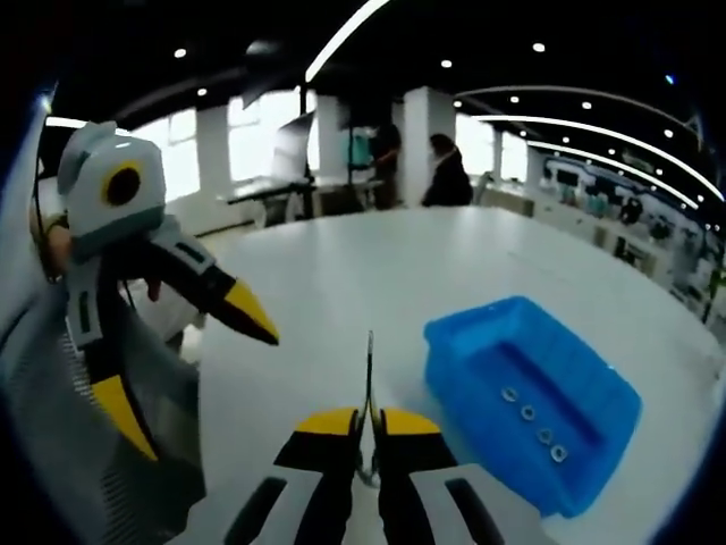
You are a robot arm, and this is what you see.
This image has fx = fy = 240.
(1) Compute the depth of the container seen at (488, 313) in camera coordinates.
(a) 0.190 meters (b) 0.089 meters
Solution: (a) 0.190 meters
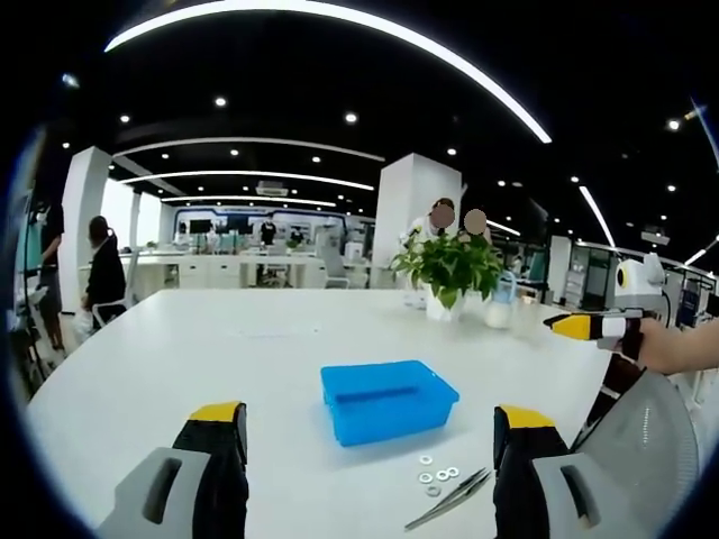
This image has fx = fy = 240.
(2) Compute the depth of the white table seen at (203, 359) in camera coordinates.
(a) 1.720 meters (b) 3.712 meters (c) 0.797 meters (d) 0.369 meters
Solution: (d) 0.369 meters
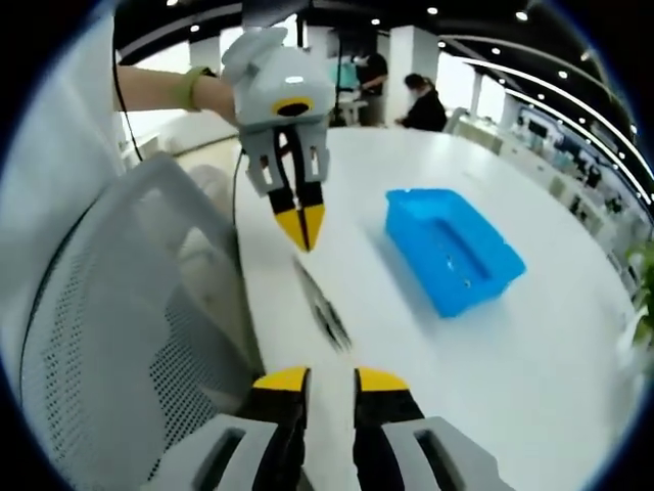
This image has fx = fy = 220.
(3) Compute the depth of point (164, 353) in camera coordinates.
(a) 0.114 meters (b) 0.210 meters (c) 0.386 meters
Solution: (a) 0.114 meters
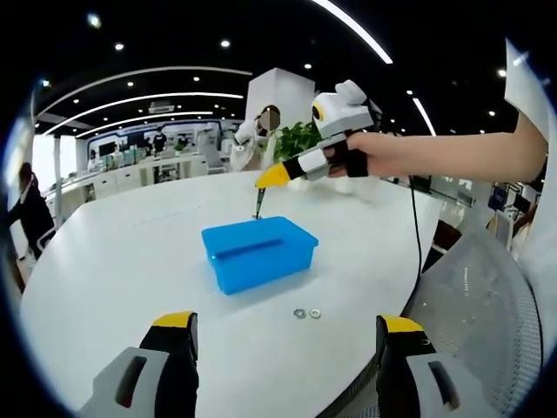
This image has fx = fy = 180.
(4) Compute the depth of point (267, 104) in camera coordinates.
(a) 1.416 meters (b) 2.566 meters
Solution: (b) 2.566 meters
